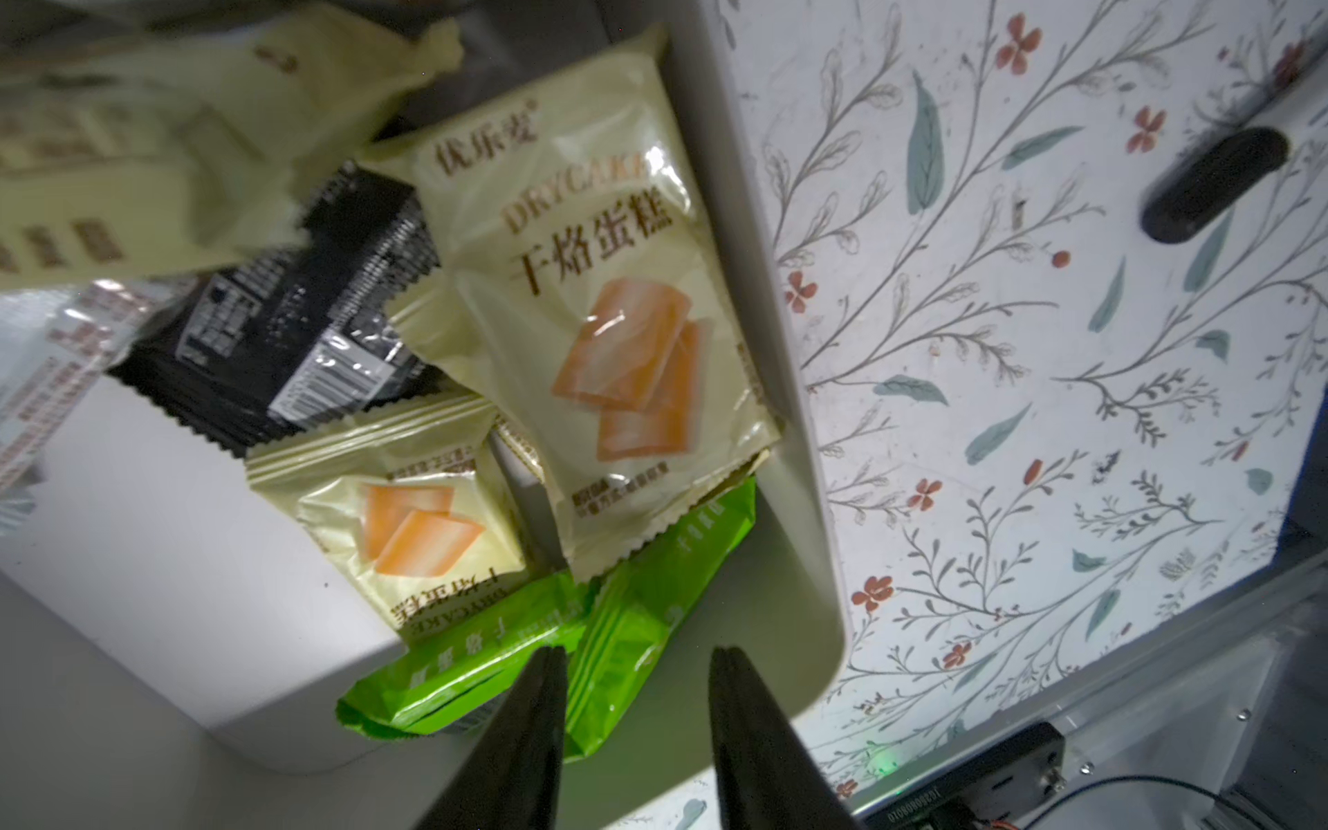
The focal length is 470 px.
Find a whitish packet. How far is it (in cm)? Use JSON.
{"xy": [569, 309], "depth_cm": 8.0}
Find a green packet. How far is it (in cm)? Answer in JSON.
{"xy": [440, 689], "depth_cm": 12.4}
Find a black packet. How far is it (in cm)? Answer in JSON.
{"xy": [279, 353], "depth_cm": 9.7}
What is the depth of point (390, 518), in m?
0.113
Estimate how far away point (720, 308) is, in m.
0.089
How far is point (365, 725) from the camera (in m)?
0.121
